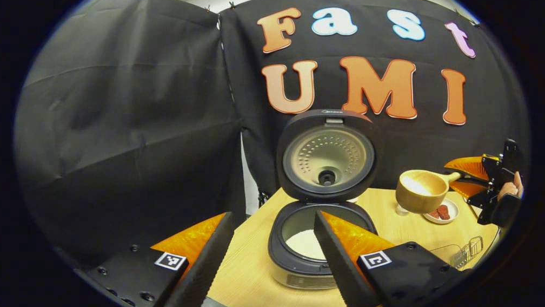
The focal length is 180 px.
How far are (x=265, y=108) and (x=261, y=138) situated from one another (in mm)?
237

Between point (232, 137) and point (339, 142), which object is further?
point (232, 137)

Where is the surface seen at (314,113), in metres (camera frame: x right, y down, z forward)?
(0.078, -0.083, 0.305)

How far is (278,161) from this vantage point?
0.384 metres

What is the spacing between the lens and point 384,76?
0.575 metres

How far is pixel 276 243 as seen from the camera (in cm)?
29.3

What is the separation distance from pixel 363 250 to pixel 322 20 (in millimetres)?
1042

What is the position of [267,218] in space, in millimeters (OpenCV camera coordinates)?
(-16, 276, 605)

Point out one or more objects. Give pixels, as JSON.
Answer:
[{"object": "rice cooker", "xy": [315, 243]}, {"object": "table", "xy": [248, 284]}, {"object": "wooden spoon", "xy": [423, 189]}]

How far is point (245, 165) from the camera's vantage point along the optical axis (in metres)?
1.265

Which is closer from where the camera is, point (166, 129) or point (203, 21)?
point (166, 129)

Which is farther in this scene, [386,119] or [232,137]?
[232,137]

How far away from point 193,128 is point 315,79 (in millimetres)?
675

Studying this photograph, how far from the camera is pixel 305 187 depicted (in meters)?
0.419

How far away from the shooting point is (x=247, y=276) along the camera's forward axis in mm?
331

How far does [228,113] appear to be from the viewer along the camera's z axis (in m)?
1.050

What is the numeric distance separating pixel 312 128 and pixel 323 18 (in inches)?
32.97

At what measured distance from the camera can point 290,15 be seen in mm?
708
